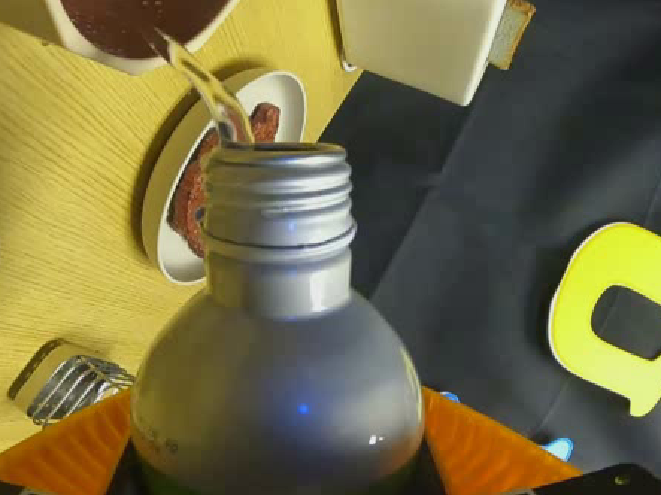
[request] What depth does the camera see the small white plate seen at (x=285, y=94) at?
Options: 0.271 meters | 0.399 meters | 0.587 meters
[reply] 0.399 meters
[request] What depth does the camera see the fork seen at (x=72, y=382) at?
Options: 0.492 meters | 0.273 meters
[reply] 0.273 meters
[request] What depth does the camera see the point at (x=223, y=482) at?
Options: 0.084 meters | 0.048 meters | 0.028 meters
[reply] 0.084 meters
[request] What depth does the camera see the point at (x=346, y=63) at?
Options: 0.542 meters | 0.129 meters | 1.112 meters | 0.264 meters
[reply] 0.542 meters
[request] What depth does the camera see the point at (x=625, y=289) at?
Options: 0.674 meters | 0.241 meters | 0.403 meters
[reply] 0.674 meters
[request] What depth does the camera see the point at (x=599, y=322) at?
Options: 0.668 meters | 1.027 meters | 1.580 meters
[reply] 0.668 meters
